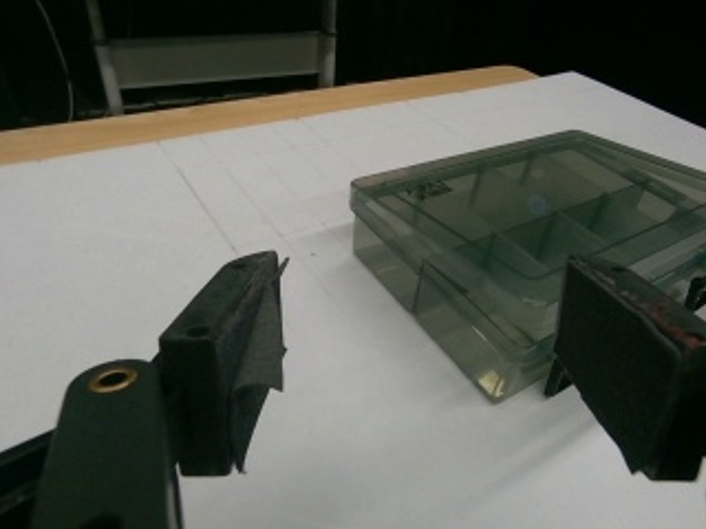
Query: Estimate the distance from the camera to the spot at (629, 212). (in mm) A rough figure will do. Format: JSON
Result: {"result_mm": 284}
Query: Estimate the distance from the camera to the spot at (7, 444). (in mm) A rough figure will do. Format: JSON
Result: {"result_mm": 185}
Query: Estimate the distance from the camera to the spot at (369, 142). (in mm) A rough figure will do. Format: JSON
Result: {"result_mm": 408}
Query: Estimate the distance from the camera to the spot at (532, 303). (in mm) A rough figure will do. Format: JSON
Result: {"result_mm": 176}
